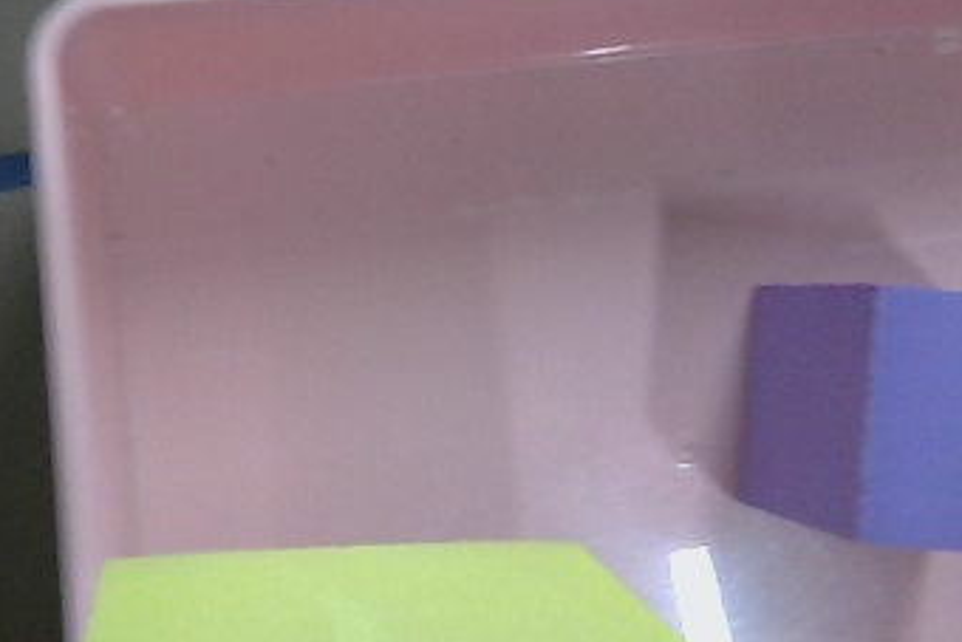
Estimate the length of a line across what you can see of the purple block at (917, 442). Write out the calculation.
Actual span ≈ 6.2 cm
Endpoints: (910, 550), (929, 290)
Apparent span = √((929 - 910)² + (550 - 290)²) = 261 px
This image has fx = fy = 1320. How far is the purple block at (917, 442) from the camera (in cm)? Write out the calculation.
Depth = focal length × actual span / apparent span = 1320 × 6.2 / 261 = 31.4 cm
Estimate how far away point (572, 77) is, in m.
0.372
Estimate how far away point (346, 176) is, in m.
0.363
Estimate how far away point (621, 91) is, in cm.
37.3
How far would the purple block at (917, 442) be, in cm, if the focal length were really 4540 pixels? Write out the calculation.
Depth = focal length × actual span / apparent span = 4540 × 6.2 / 261 = 107.8 cm
